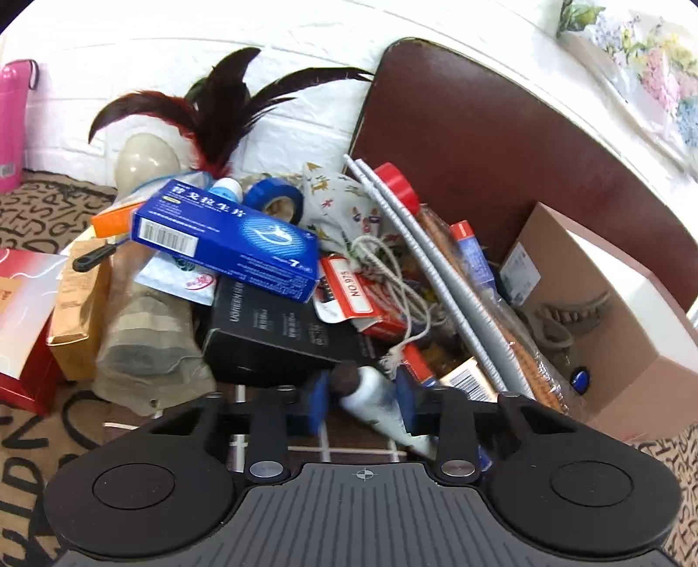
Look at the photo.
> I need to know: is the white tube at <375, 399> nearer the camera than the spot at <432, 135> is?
yes
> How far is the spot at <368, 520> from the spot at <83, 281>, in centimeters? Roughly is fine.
17 cm
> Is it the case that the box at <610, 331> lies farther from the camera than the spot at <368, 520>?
yes
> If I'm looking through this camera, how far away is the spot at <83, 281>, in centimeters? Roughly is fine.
12 cm
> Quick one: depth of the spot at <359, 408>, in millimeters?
147 mm
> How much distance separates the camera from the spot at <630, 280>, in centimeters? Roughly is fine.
42 cm
